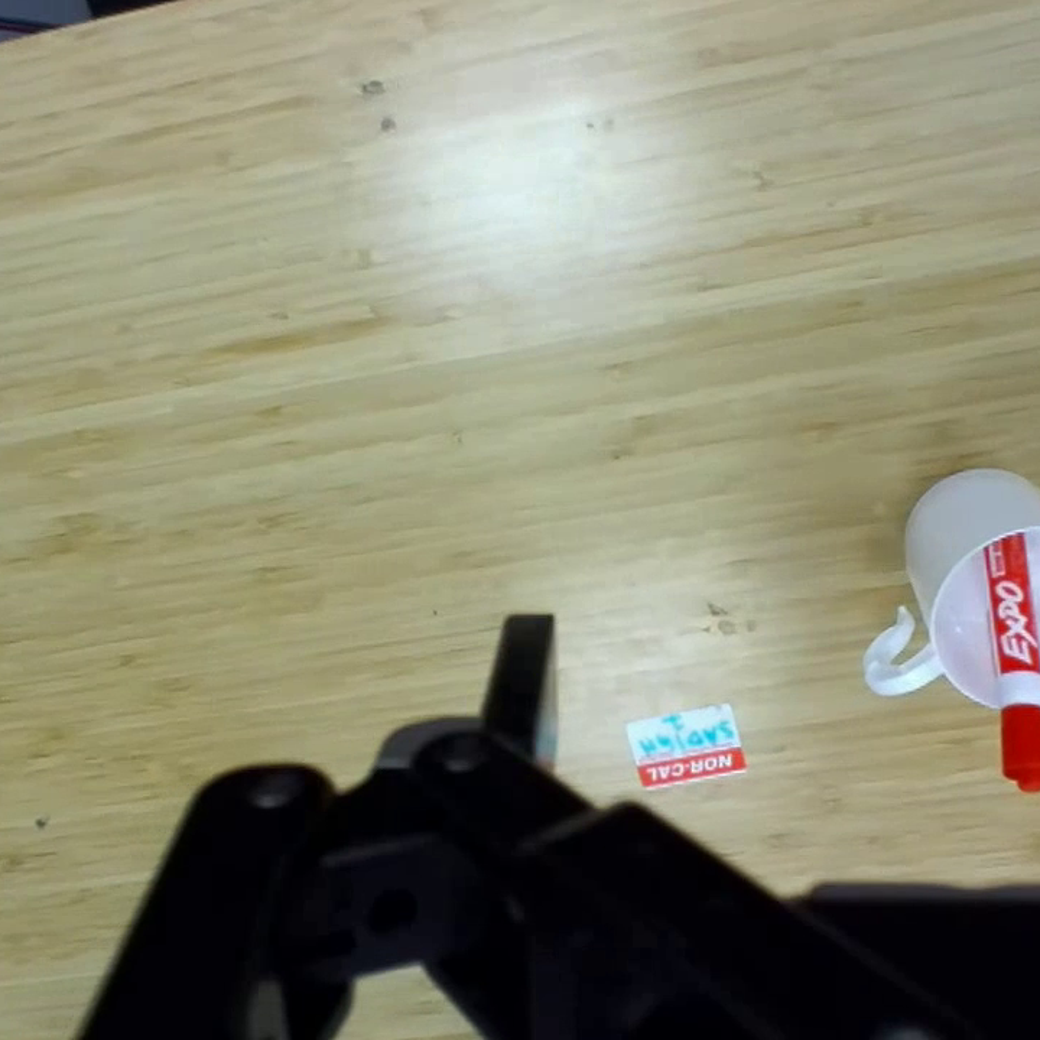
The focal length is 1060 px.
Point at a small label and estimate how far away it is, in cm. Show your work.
Pixel: (688, 746)
Edge pixels: (633, 758), (739, 736)
Size in the image = √((739 − 633)² + (758 − 736)²) = 108 px
Actual size ≈ 5.2 cm
Depth = focal length × actual size / size in the image = 1060 × 5.2 / 108 = 51.0 cm
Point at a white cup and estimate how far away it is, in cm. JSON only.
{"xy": [968, 507], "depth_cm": 40.8}
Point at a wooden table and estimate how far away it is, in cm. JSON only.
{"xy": [162, 435], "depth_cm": 46.7}
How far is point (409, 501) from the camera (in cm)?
47.0
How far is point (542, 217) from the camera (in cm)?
42.4
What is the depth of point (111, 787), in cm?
53.6
